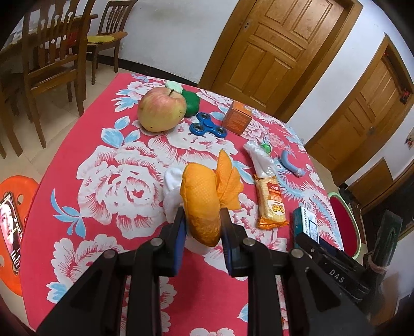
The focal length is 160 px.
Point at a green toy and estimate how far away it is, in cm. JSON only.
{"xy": [191, 102], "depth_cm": 28.5}
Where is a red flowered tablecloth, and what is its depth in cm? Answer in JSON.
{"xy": [103, 181], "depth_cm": 16.2}
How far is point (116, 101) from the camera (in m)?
0.251
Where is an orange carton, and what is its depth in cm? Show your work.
Pixel: (237, 118)
Endpoints: (226, 112), (248, 124)
Size in pixels = sqrt((248 - 226)^2 + (124 - 112)^2) = 25 px
Real size ≈ 4.8 cm
Depth = focal length * real size / size in pixels = 160 * 4.8 / 25 = 30.7 cm
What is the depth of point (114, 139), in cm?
20.1
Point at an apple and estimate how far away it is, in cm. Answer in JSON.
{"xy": [161, 109], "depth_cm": 19.5}
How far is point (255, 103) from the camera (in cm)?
162.9
